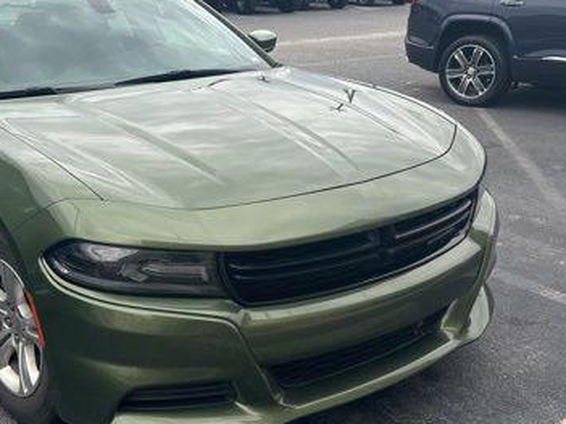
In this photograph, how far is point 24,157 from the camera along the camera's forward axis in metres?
2.51

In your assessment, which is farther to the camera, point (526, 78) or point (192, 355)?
point (526, 78)

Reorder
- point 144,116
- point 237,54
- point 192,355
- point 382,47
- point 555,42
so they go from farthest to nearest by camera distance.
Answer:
point 382,47 → point 555,42 → point 237,54 → point 144,116 → point 192,355

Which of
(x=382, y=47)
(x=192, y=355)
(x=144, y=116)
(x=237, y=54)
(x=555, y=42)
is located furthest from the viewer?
(x=382, y=47)

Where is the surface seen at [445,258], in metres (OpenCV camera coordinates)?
(0.55, 0.16, 2.72)

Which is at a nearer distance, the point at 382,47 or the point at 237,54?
the point at 237,54

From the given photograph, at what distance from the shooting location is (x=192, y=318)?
218cm

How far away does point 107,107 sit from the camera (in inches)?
119

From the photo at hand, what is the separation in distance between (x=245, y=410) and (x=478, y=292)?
3.53 ft

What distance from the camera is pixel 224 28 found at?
13.9ft

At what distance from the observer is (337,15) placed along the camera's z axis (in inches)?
874

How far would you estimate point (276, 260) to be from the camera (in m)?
2.26

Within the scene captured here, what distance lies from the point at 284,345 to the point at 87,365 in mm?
590

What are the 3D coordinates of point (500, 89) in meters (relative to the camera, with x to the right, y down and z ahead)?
(2.36, -1.35, 8.64)

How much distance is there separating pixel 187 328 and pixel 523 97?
809 cm

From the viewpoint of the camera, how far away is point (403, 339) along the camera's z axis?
2.69 metres

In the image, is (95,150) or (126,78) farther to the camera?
(126,78)

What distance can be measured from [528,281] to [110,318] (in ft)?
8.85

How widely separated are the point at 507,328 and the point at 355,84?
134 cm

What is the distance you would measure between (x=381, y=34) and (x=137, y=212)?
15.2m

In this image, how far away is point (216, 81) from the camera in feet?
11.4

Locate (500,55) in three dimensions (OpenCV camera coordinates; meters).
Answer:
(2.34, -1.70, 8.52)

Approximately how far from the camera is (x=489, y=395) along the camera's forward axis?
10.2ft
